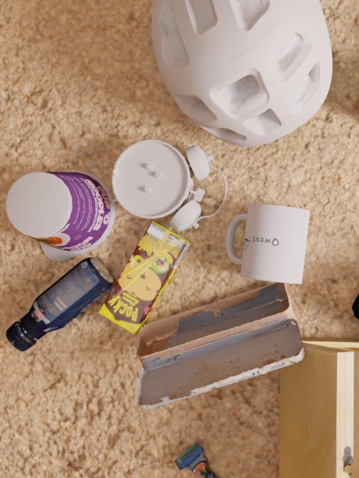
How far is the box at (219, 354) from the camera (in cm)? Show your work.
Edges: (136, 384), (301, 333)
Actual size ≈ 22.2 cm
Apparent size = √((301 − 136)² + (384 − 333)²) = 173 px
Focal length ≈ 610 px
Distance = focal length × actual size ÷ apparent size = 610 × 22.2 ÷ 173 = 78.3 cm
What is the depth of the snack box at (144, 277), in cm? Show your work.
Edges: (172, 231), (118, 325)
Actual size ≈ 15.1 cm
Apparent size = √((172 − 118)² + (325 − 231)²) = 108 px
Distance = focal length × actual size ÷ apparent size = 610 × 15.1 ÷ 108 = 85.3 cm
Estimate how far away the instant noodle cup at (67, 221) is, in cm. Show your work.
Edges: (6, 213), (114, 213)
Actual size ≈ 14.4 cm
Apparent size = 114 − 6 = 108 px
Distance = focal length × actual size ÷ apparent size = 610 × 14.4 ÷ 108 = 81.3 cm
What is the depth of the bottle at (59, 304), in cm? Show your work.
Edges: (11, 344), (105, 267)
Actual size ≈ 16.8 cm
Apparent size = √((105 − 11)² + (344 − 267)²) = 122 px
Distance = focal length × actual size ÷ apparent size = 610 × 16.8 ÷ 122 = 84.0 cm
